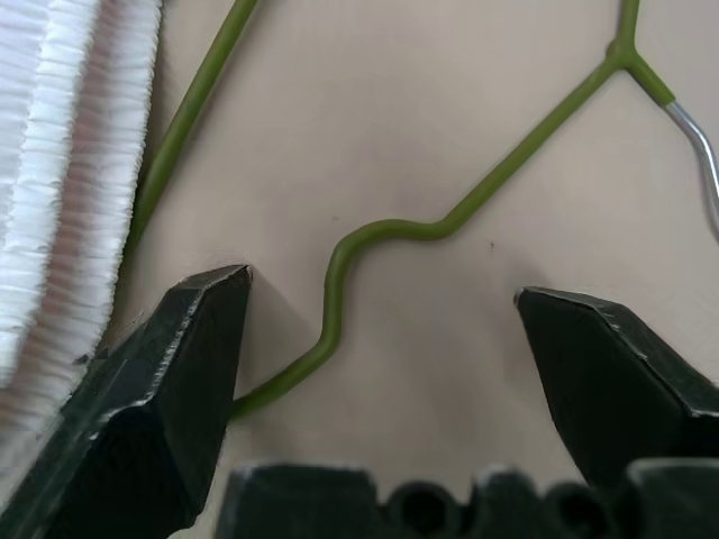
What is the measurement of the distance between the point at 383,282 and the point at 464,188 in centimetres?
3.2

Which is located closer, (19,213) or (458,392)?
(19,213)

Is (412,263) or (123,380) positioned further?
(412,263)

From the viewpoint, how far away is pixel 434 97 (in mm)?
115

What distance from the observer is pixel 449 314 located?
0.111 metres

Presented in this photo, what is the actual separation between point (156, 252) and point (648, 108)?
5.38 inches

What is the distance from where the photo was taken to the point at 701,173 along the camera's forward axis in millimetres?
128

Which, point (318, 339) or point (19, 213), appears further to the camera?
point (318, 339)

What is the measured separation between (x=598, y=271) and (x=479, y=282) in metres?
0.035

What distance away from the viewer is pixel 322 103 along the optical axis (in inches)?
4.30

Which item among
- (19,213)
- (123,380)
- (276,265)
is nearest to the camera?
(123,380)

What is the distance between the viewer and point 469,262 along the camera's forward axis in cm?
11.3

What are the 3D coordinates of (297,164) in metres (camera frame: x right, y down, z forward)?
(-0.014, -0.024, 0.107)

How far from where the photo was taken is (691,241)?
0.126m

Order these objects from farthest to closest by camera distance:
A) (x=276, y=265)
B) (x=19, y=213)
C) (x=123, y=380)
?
(x=276, y=265) → (x=19, y=213) → (x=123, y=380)

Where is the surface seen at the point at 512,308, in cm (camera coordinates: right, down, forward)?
(4.0, 1.1, 11.4)

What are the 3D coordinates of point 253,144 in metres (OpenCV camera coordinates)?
(-0.024, -0.028, 0.104)

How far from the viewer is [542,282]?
0.116 meters

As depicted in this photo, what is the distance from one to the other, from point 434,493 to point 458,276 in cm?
6.2

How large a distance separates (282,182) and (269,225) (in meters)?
0.011

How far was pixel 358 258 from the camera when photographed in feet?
0.354

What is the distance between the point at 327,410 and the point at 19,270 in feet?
0.221

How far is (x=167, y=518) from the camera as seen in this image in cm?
6.2
